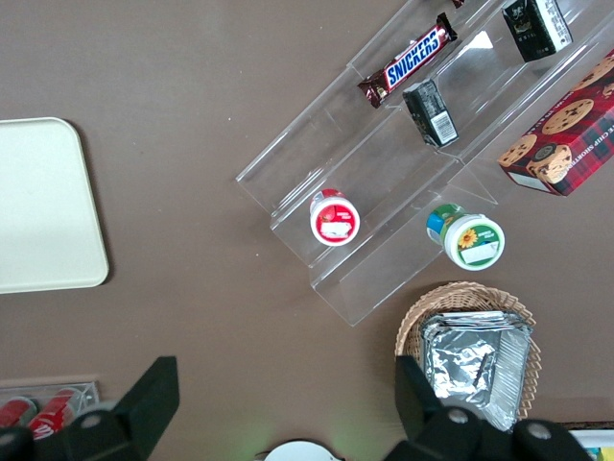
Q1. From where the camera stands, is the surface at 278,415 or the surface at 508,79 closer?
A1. the surface at 508,79

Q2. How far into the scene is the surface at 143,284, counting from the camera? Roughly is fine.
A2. about 615 mm

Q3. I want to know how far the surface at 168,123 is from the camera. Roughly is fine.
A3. about 544 mm

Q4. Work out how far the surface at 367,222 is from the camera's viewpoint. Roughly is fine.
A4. about 590 mm

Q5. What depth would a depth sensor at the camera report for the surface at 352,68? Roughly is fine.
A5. about 531 mm

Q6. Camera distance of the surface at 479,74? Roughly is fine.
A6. about 538 mm

